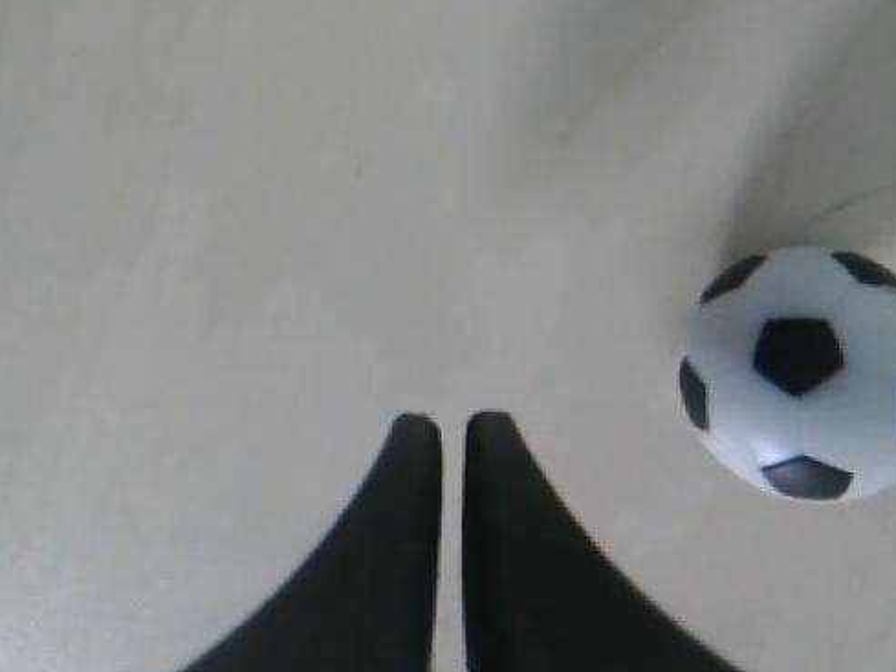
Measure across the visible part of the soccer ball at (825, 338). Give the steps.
Actual size ≈ 3.3 cm
Edge pixels: (786, 495), (847, 251)
Apparent size = √((847 - 786)² + (495 - 251)²) = 252 px
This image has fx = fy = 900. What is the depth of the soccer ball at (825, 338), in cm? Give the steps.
Distance from the camera = focal length × actual size / apparent size = 900 × 3.3 / 252 = 11.8 cm
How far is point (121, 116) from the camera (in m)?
0.117
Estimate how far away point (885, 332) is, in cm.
11.2
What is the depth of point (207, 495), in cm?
14.4
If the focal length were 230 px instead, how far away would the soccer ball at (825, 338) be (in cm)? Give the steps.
Distance from the camera = focal length × actual size / apparent size = 230 × 3.3 / 252 = 3.0 cm
